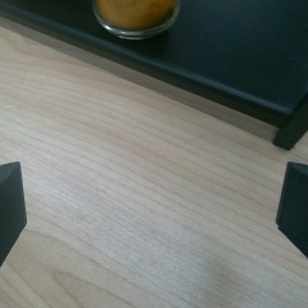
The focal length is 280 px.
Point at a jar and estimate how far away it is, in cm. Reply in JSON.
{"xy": [136, 14], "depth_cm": 16.6}
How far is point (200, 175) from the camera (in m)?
0.139
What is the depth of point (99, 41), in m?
0.174
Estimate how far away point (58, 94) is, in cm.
16.9
